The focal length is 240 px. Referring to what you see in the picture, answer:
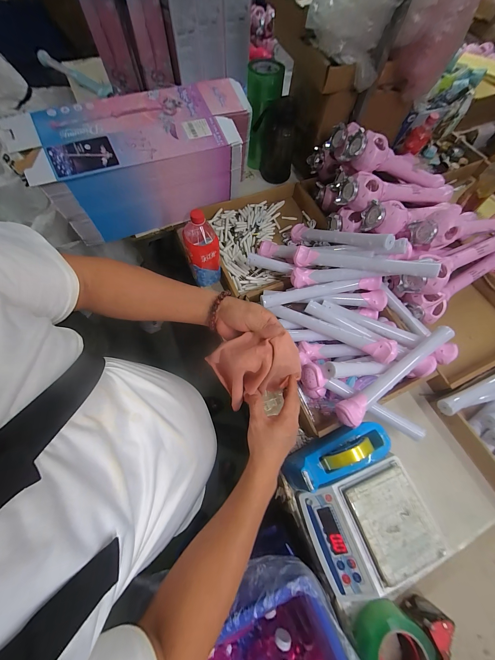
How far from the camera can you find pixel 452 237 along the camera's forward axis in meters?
0.615

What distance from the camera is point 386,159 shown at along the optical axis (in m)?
0.655

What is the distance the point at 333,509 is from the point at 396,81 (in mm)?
1118

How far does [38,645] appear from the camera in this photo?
0.129 meters

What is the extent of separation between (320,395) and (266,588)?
0.337 metres

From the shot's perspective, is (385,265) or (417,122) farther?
(417,122)

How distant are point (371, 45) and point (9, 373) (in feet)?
3.224

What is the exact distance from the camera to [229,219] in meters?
0.799

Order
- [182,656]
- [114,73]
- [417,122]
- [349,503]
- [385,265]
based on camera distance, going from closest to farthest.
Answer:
[182,656] → [349,503] → [385,265] → [417,122] → [114,73]

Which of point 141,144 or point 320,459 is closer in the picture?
point 320,459

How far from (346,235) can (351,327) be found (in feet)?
0.787

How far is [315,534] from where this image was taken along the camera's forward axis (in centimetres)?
47.2

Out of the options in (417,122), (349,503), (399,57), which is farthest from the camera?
(417,122)

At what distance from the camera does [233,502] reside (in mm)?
318

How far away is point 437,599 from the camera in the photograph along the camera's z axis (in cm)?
45.6

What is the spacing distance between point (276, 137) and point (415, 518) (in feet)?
3.679

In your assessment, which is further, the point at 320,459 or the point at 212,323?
the point at 320,459

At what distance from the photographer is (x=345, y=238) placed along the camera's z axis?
612mm

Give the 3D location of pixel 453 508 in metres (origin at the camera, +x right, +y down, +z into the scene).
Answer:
(0.441, 0.382, 0.516)

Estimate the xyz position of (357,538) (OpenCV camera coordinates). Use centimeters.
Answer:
(19.9, 37.8, 43.7)

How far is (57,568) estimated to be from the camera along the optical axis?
0.146 meters

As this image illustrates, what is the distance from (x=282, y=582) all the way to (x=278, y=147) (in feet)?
3.900

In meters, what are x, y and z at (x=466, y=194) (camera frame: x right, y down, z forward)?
(0.778, -0.480, 0.855)
